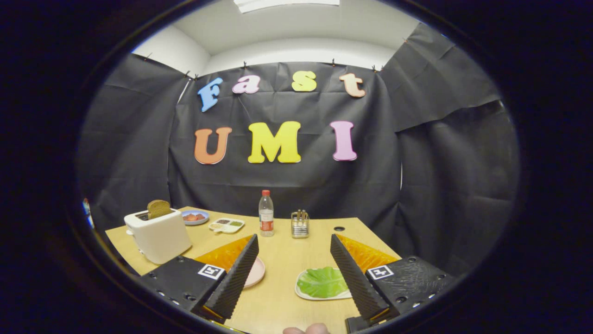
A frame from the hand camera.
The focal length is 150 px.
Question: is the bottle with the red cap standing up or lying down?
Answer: It's standing upright.

Question: Could you estimate how far the small dish at pixel (x=194, y=217) is from the camera?
Answer: 62.6 cm.

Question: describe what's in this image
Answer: A fisheye view past two gripper fingers shows a wooden table with a toaster, a bottle, plates and a green leaf, in front of black curtains with colorful letters reading "Fast UMI".

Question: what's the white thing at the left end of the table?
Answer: a toaster

Question: I'm wondering how far the small dish at pixel (x=194, y=217) is from the divided tray at pixel (x=226, y=225).
Answer: 22.6 cm.

